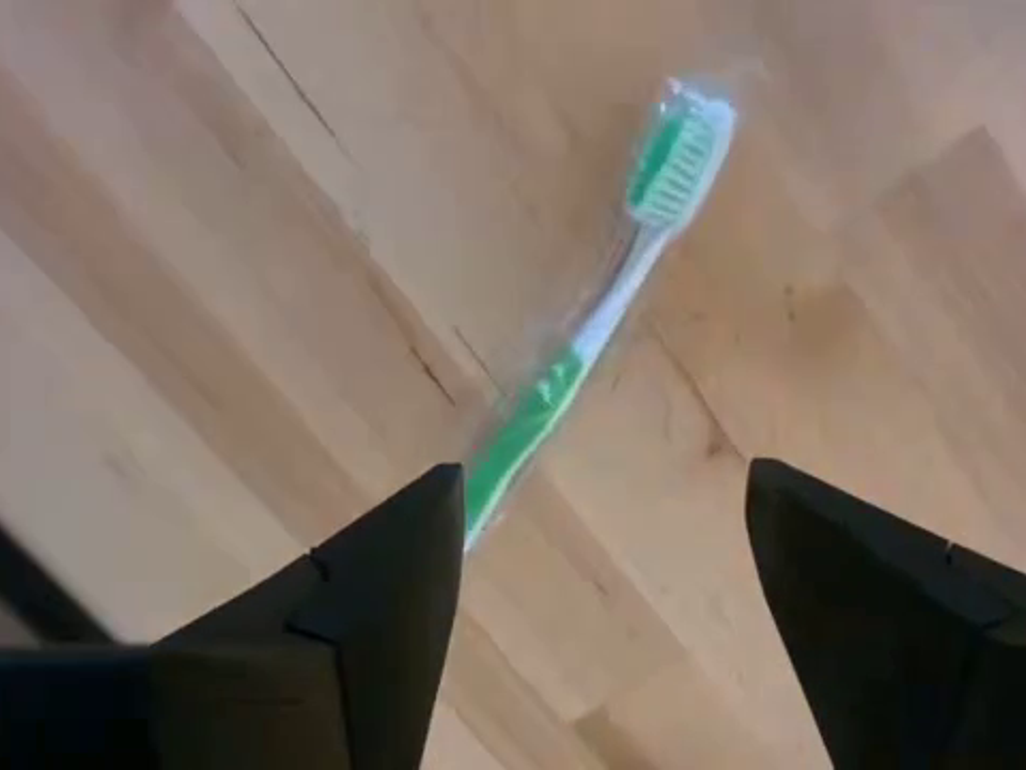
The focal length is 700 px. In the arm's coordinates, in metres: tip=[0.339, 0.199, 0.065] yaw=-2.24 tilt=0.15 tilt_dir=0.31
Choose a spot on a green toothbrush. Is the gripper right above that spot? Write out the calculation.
Green toothbrush: at (591, 351)
Going straight down, the gripper lands at: (631, 368)
Offset right in the picture ≈ -0.010 m
Offset up in the picture ≈ 0.005 m
Picture right, in the arm's axes = (cos(yaw), sin(yaw)) = (cos(-2.24), sin(-2.24)) = (-0.620, -0.784)
Picture up, in the arm's axes = (-sin(yaw), cos(yaw)) = (0.784, -0.620)
Move = offset right × picture right + offset up × picture up = -0.010 × (-0.620, -0.784) + 0.005 × (0.784, -0.620) = (0.010, 0.005) m
Target = tip + move = (0.339, 0.199) + (0.010, 0.005) = (0.349, 0.204) m
Length of the move = √(0.010² + 0.005²) = 0.011 m
Lined up (within 0.02 m)? 0.011 < 0.02, so yes
